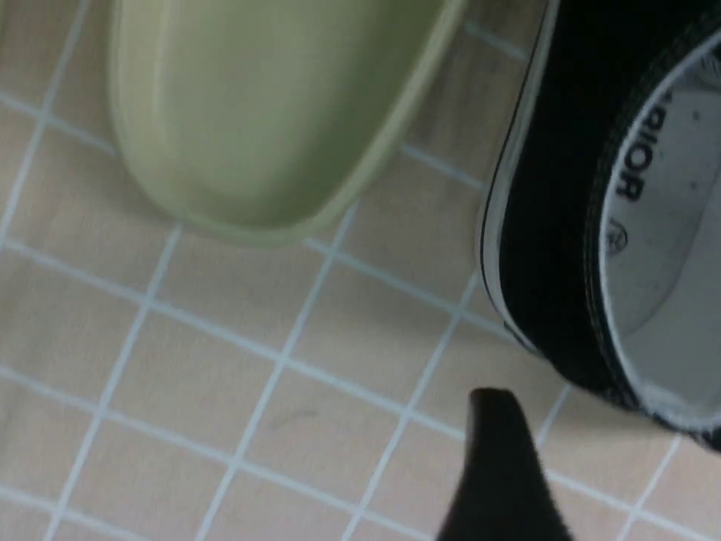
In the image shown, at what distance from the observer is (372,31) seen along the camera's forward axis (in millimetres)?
196

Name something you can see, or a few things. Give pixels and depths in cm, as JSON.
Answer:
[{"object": "black sneaker", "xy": [683, 249], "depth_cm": 23.5}]

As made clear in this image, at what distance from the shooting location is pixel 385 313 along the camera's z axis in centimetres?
23.4

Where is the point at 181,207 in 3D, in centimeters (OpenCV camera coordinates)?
(-5.1, -1.8, 19.5)

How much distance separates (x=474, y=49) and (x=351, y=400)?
125 millimetres

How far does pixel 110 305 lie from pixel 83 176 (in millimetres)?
43

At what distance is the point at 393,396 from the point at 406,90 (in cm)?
10.9

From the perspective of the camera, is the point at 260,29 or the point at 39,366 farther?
the point at 39,366

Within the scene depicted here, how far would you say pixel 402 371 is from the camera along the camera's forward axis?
0.239 metres

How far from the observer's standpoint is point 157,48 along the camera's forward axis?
18.7cm

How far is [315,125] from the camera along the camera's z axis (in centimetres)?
20.0

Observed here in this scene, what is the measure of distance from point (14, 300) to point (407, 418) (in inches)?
5.45

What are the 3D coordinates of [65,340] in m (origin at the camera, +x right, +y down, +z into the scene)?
(-0.098, 0.023, 0.228)

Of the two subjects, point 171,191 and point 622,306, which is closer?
point 171,191

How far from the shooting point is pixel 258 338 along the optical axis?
233 millimetres

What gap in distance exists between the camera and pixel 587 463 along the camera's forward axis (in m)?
0.251

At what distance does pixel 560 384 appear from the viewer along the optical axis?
244mm
